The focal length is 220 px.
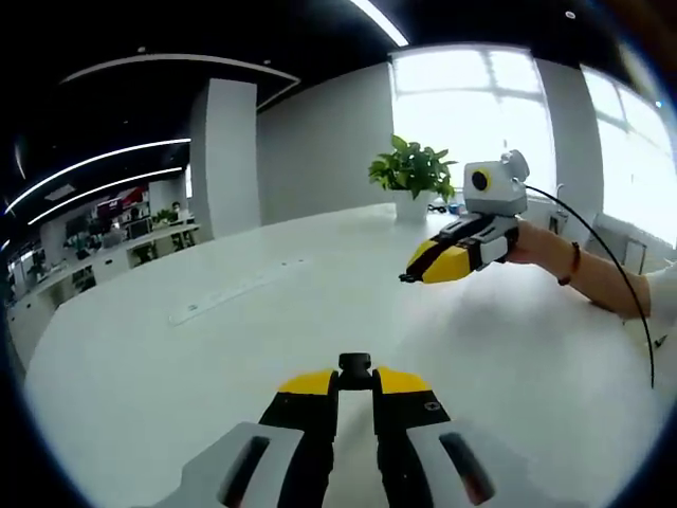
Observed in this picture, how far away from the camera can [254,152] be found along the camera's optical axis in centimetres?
243.8

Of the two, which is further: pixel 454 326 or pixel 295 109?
pixel 295 109

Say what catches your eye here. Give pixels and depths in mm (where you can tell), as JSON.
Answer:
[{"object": "bright window", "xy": [471, 118]}, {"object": "potted plant", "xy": [409, 175], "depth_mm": 791}, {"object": "long flat strip", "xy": [236, 292], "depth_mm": 313}, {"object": "white tabletop", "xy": [190, 372], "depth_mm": 154}]

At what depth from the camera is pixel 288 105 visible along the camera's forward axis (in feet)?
8.807

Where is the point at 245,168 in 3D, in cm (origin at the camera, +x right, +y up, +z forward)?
(-127.1, 119.2, 239.1)

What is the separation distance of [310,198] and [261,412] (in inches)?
119.14

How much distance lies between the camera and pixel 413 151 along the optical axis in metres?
0.795

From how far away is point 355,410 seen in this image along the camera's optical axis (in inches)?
5.15

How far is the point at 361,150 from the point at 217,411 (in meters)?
2.636

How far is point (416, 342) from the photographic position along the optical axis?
19.6 centimetres

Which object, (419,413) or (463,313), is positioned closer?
(419,413)

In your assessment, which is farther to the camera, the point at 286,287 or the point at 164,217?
the point at 164,217

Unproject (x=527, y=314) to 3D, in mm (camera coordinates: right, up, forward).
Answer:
(221, -62, 205)

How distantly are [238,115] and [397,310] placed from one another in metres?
3.078

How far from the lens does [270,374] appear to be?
0.165 meters

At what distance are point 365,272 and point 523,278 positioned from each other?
0.924 feet

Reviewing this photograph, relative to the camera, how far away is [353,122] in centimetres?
225.5

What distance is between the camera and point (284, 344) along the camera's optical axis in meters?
0.202
